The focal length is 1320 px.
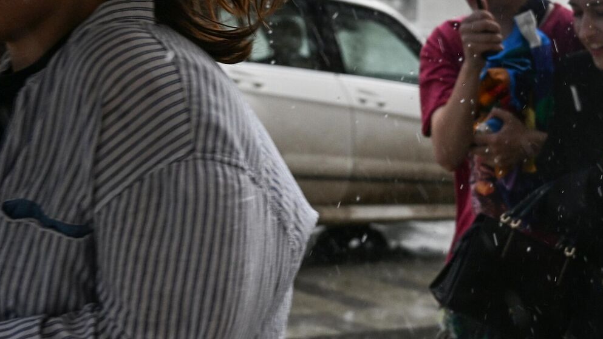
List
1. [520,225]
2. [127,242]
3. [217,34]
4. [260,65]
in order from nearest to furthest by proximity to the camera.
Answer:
[127,242] → [217,34] → [520,225] → [260,65]

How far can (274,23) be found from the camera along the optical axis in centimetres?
858

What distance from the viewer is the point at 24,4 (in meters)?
1.60

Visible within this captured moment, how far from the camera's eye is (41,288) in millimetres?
1493

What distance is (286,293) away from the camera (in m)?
1.66

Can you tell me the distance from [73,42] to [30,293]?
0.30 m

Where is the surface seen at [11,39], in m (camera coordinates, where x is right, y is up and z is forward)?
(-0.36, 0.16, 1.65)

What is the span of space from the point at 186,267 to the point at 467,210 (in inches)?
90.5

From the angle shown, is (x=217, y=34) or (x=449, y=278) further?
(x=449, y=278)

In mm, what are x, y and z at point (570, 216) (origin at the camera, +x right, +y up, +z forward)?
(616, -108, 3023)

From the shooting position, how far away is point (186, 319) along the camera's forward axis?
1.43 metres

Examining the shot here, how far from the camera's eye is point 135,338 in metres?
1.43

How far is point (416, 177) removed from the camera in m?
9.08

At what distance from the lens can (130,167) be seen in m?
1.44

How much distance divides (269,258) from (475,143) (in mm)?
2009

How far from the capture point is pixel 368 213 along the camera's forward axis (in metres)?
8.85

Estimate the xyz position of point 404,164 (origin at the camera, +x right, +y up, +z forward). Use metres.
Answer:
(0.70, 0.04, 9.01)

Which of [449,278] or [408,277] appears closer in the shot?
[449,278]

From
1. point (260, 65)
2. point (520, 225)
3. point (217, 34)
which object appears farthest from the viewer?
point (260, 65)

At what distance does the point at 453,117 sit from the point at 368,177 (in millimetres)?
5285

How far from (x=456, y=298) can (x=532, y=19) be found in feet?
2.54

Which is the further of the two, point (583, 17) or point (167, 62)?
point (583, 17)

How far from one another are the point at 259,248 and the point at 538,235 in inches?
67.9
